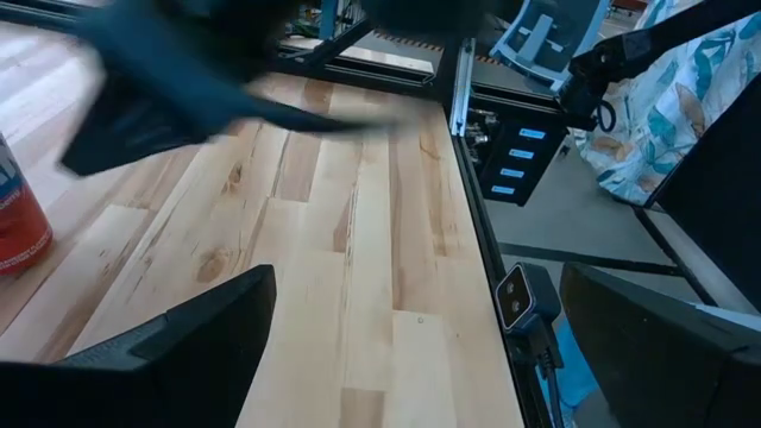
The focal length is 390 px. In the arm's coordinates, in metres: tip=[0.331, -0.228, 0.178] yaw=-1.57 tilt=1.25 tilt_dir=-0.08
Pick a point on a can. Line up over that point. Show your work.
Can: pixel (18, 220)
Spot straight below the gripper: below the image
Error right in the image ≈ -0.243 m
Error up in the image ≈ 0.134 m
Image right, in the arm's axes = (cos(yaw), sin(yaw)) = (cos(-1.57), sin(-1.57)) = (0.001, -1.000)
Image up, in the arm's axes = (-sin(yaw), cos(yaw)) = (1.000, 0.001)
Move = error right × image right + error up × image up = -0.243 × (0.001, -1.000) + 0.134 × (1.000, 0.001) = (0.134, 0.243) m
Goal = tip + move = (0.331, -0.228) + (0.134, 0.243) = (0.465, 0.015) m
Length of the move = √(0.134² + 0.243²) = 0.277 m
Lined up already (within 0.02 m)? 0.277 ≥ 0.02, so no
